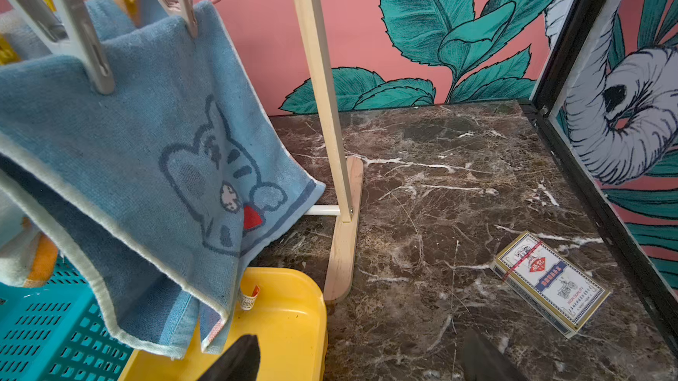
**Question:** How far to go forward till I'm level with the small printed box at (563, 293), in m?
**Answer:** The small printed box at (563, 293): 0.126 m.

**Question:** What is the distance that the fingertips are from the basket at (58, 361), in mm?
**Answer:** Looks like 246 mm.

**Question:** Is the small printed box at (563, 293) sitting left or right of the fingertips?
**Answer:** The small printed box at (563, 293)? right.

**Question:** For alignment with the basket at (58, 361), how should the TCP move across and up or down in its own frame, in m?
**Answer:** Go 0.220 m left and 0.096 m down.

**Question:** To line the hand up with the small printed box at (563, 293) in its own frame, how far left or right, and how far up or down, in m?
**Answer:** Shift 0.202 m right and 0.102 m down.

